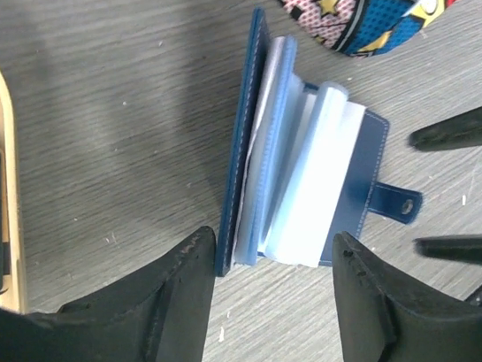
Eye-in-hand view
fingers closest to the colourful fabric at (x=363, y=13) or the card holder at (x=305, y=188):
card holder
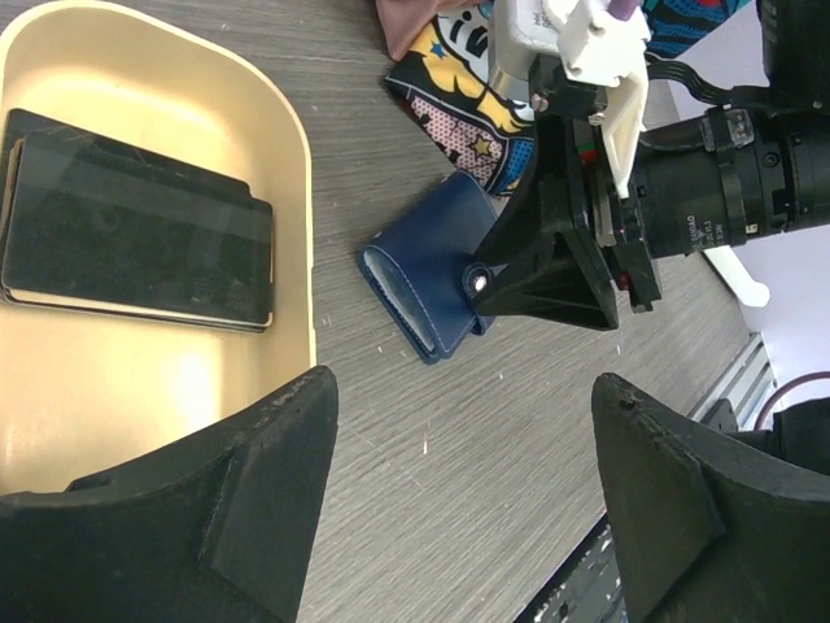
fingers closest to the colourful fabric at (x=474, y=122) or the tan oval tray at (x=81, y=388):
tan oval tray
